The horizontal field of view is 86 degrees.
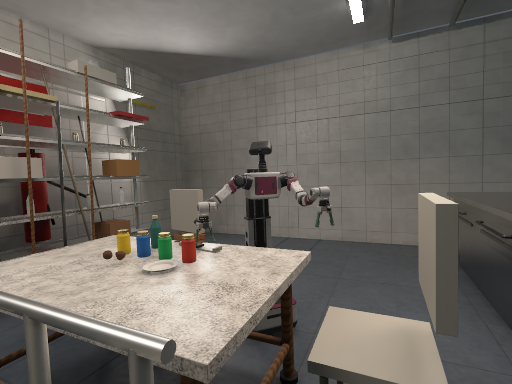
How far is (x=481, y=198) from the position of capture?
2817mm

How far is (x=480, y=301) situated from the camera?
249.1 centimetres

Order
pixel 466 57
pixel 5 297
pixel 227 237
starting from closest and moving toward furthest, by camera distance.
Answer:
1. pixel 5 297
2. pixel 466 57
3. pixel 227 237

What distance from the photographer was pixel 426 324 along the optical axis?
128.8cm

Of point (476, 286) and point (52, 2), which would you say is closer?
point (476, 286)

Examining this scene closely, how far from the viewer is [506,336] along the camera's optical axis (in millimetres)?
1963

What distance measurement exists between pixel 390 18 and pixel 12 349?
17.329 feet

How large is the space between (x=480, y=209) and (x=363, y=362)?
8.021 feet

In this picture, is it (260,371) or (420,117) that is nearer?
(260,371)

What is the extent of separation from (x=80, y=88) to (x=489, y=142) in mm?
5722

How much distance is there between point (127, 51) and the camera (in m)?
4.51

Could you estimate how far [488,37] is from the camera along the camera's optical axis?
387.8 centimetres

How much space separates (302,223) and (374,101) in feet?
8.08

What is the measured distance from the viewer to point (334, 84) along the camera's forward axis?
189.03 inches

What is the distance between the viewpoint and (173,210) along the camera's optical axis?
286.6 centimetres

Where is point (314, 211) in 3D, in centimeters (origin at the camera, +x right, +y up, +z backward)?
(109.2, -36.4, -510.4)

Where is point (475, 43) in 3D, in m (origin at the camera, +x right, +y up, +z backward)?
(3.167, 2.143, -3.944)

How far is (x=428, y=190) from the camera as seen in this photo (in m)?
4.31

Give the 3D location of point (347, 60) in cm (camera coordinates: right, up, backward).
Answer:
(156.8, 225.4, -468.5)

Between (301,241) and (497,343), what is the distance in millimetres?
3210

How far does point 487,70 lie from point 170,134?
5530 millimetres

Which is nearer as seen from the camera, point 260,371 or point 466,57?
point 260,371

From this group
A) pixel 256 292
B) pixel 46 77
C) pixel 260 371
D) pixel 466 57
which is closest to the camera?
pixel 256 292
